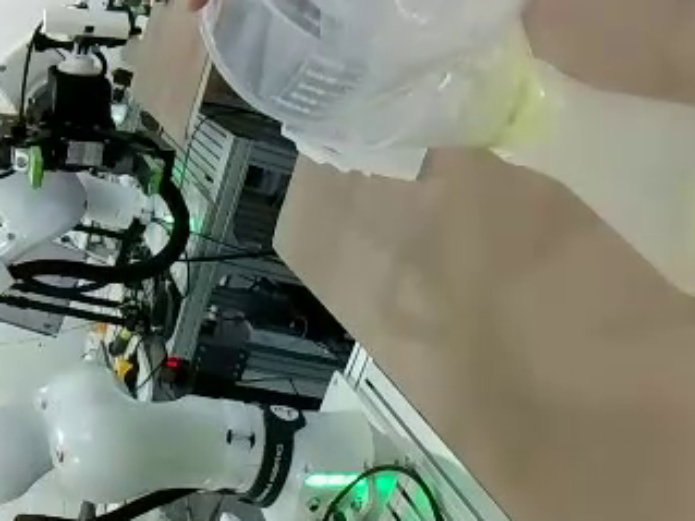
lens-to-point (669, 299) distance: 450 millimetres
the flask seen at (678, 188) distance from lens: 353 millimetres
closer to camera (point (534, 234) vs point (480, 153)): Point (534, 234)
point (249, 295) depth (from camera): 2410 millimetres
point (622, 243) compared to point (227, 162), nearer: Point (622, 243)
point (153, 310) depth: 2105 millimetres
the flask seen at (678, 188) to point (480, 153) straight line: 322 millimetres
